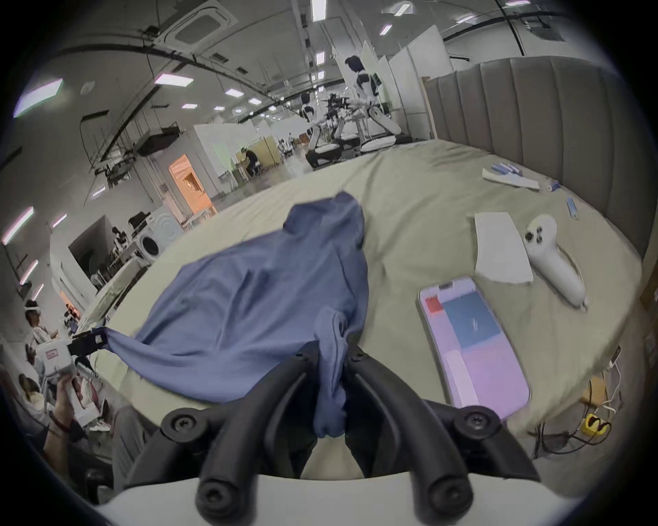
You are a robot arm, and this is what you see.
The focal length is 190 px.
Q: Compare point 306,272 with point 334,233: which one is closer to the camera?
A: point 306,272
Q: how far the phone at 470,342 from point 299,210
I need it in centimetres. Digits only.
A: 40.9
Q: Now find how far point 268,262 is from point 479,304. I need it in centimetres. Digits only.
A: 33.1
